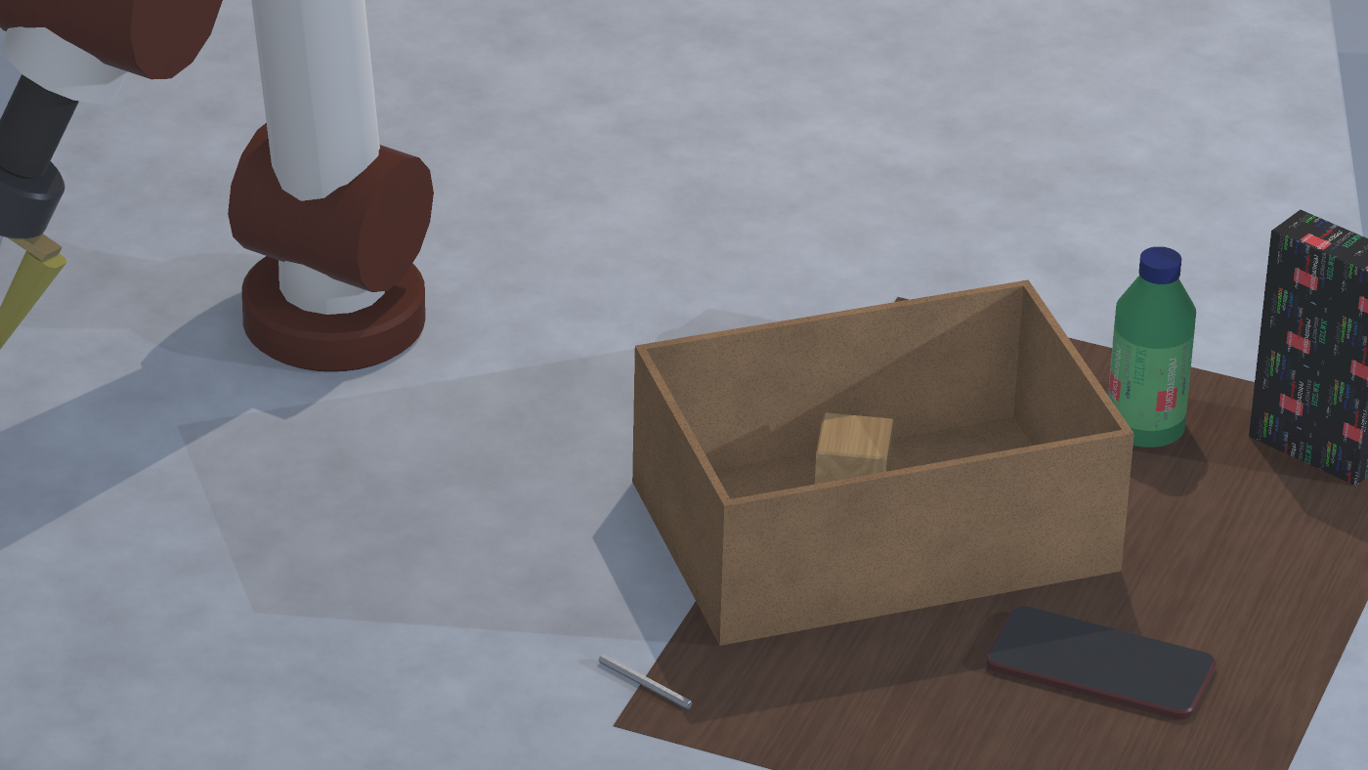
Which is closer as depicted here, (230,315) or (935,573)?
(935,573)

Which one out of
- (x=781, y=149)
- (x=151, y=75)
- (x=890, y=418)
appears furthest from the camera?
(x=781, y=149)

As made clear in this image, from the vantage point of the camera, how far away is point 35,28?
298.0 centimetres

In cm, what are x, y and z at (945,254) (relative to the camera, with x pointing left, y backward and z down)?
(-20.3, -370.3, -10.1)

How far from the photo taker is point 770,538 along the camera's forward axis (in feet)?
10.67

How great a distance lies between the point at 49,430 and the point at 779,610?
57.8 cm

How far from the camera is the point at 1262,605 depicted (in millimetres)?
3344

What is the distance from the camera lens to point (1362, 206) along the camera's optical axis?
5491mm

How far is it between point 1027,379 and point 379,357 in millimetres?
485

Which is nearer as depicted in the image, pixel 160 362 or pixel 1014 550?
pixel 1014 550

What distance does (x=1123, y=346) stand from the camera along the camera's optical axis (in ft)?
11.35

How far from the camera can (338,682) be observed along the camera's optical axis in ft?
10.67

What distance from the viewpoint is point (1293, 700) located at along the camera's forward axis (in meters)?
3.26

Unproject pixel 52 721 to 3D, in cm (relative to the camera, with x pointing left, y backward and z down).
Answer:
(42.6, -321.0, 22.7)

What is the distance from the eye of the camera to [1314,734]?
322.8cm

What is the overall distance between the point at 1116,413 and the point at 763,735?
0.35m

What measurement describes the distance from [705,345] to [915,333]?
16.1 cm
